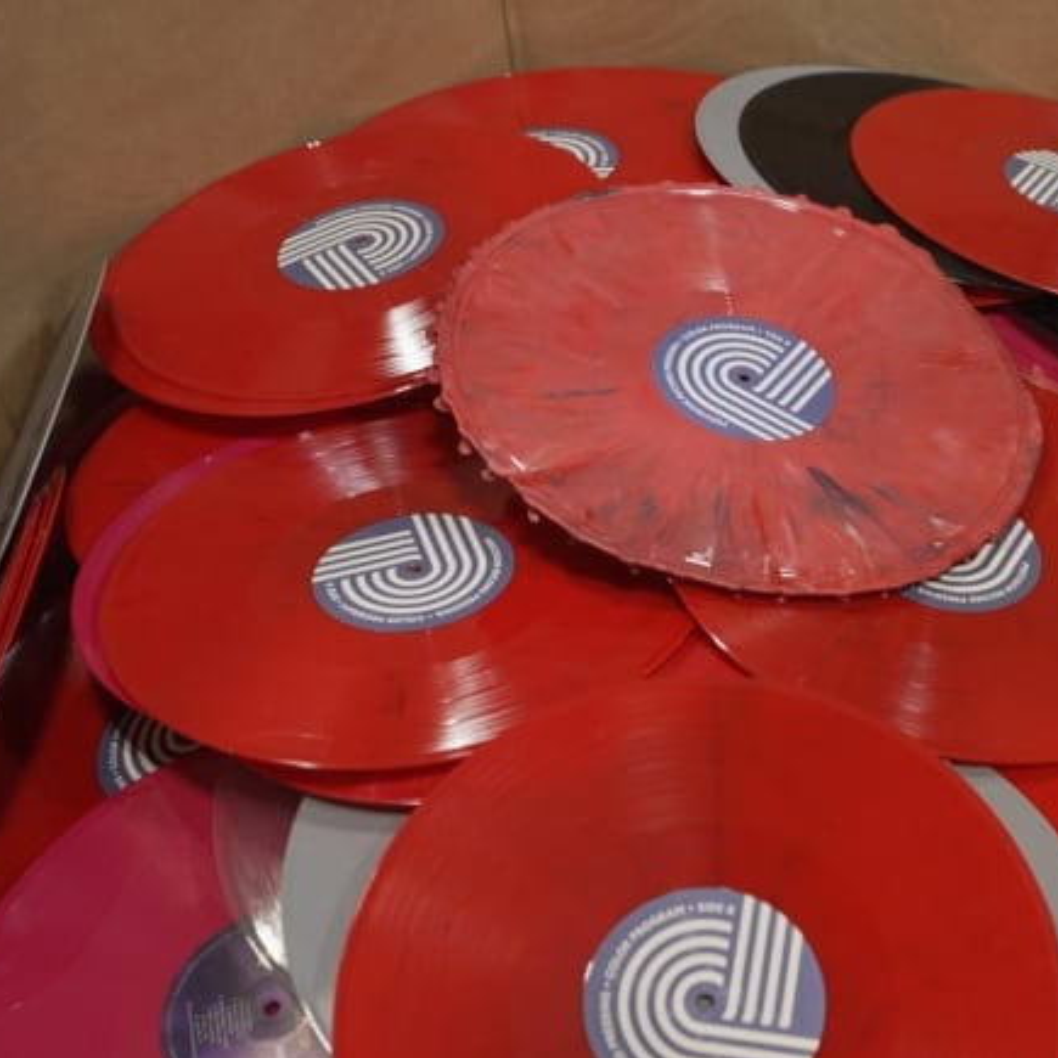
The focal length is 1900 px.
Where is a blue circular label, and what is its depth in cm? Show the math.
Pixel: (414, 572)
Endpoints: (312, 589), (514, 555)
Span in the image = √((514 - 312)² + (589 - 555)²) = 205 px
True span ≈ 10.4 cm
Depth = focal length × true span / span in the image = 1900 × 10.4 / 205 = 96.4 cm
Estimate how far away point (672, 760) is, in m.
0.874
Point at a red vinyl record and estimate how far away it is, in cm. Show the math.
Pixel: (738, 390)
Endpoints: (446, 312), (1034, 463)
Span in the image = √((1034 - 446)² + (463 - 312)²) = 607 px
True span ≈ 32.6 cm
Depth = focal length × true span / span in the image = 1900 × 32.6 / 607 = 102.0 cm
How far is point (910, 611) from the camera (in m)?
0.978
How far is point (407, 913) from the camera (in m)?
0.822
